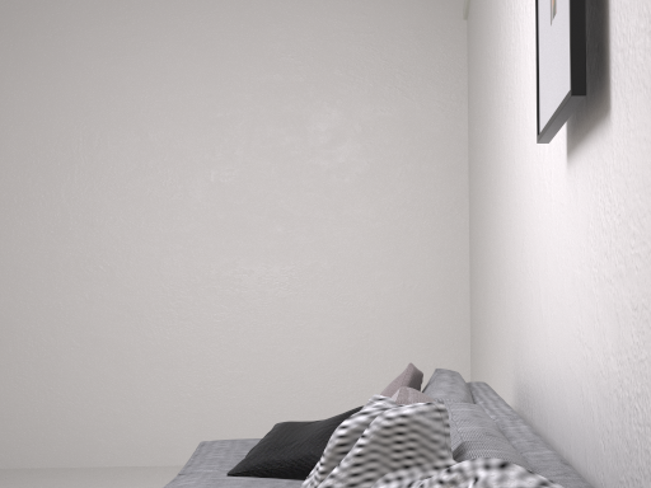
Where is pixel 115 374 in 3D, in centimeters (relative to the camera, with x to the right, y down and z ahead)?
(-135, 85, 753)

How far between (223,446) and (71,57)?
4291 mm

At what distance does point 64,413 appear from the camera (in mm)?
7538

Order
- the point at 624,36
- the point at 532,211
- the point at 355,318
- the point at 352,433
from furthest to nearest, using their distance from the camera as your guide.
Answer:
the point at 355,318, the point at 532,211, the point at 624,36, the point at 352,433

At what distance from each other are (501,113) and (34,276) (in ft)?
13.4

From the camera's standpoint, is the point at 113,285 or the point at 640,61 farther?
the point at 113,285

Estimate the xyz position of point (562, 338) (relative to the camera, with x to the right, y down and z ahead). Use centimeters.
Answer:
(57, 23, 266)

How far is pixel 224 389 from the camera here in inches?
294

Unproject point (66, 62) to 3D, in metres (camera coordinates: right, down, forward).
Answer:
(-1.66, -1.17, 7.68)

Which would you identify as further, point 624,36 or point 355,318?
point 355,318

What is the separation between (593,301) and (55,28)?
6.15m

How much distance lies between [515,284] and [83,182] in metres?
4.34

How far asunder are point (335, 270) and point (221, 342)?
2.87 feet

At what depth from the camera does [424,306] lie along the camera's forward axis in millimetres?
7394

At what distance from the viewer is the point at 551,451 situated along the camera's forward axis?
1.96 meters

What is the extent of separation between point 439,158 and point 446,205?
315mm

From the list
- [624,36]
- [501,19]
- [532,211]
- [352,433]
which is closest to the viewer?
[352,433]

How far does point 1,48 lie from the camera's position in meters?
7.72

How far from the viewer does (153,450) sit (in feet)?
24.5

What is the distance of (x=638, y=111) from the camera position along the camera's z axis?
1.73 metres

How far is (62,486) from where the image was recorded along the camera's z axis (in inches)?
263

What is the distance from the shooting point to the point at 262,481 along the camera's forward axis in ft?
11.1

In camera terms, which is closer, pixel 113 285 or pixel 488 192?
pixel 488 192
